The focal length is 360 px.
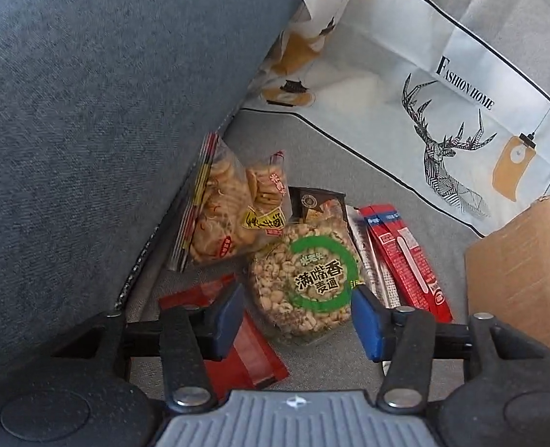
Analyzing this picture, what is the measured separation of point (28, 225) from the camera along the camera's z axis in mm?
84

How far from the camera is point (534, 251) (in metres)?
0.276

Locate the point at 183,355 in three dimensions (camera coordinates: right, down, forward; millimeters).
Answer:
(-22, 31, 78)

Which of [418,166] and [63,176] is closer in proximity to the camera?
[63,176]

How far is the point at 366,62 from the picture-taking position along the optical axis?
1.464 ft

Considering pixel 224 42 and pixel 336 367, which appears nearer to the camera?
pixel 224 42

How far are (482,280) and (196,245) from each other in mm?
297

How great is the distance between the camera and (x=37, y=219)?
0.087 meters

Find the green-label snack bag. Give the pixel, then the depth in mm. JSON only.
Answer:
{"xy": [308, 276], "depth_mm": 243}

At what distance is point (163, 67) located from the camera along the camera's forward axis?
142 mm

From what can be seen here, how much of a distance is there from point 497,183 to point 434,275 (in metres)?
0.283

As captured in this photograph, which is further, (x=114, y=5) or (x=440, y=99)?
(x=440, y=99)

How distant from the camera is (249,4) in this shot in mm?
226

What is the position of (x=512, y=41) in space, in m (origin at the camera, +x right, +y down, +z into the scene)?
(0.352, -0.272, 0.399)

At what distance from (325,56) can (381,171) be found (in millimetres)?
185

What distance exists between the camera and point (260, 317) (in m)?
0.246

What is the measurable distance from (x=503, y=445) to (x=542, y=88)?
0.603 metres

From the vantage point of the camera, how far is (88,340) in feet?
0.282
